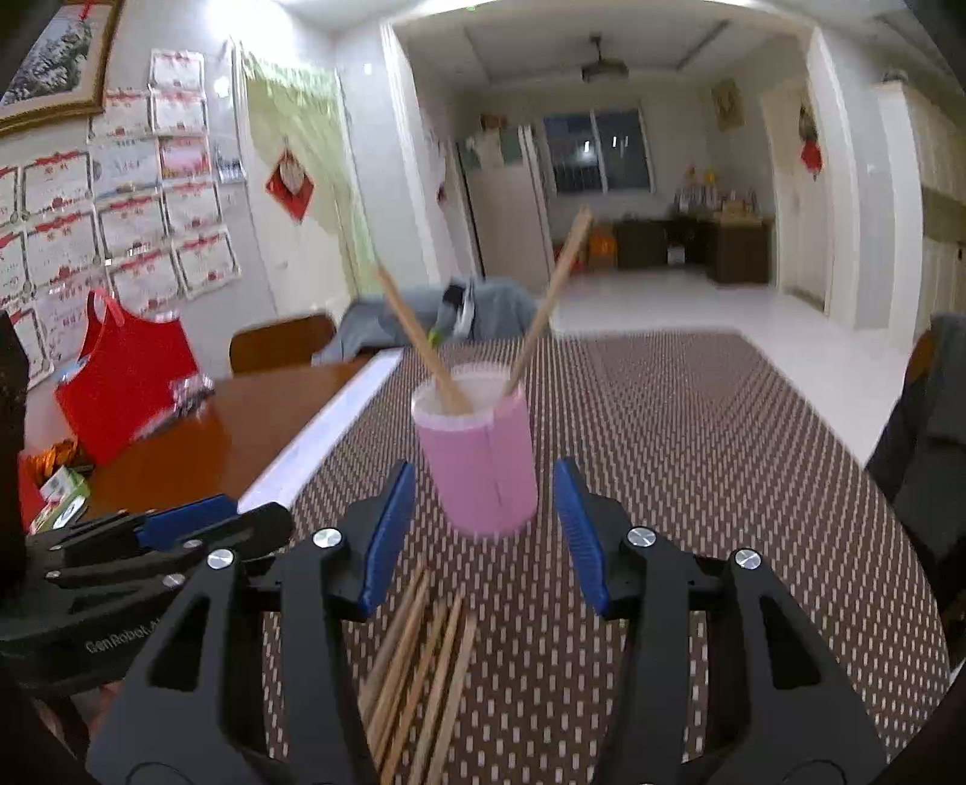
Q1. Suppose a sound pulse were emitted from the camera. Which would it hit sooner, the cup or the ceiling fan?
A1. the cup

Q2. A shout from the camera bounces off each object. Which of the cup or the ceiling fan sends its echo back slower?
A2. the ceiling fan

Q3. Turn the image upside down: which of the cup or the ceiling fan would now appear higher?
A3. the cup

